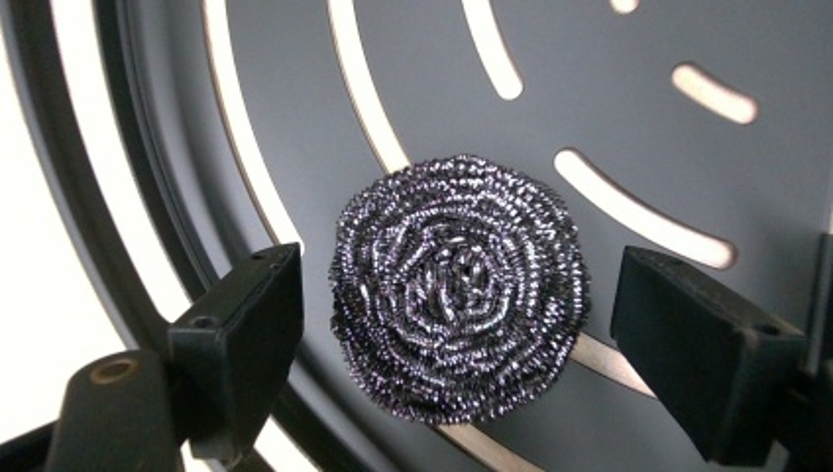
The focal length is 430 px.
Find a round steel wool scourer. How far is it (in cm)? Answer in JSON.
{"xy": [458, 270], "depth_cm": 10.5}
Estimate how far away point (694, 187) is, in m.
0.123
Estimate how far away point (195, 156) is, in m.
0.136
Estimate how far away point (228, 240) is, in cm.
13.5
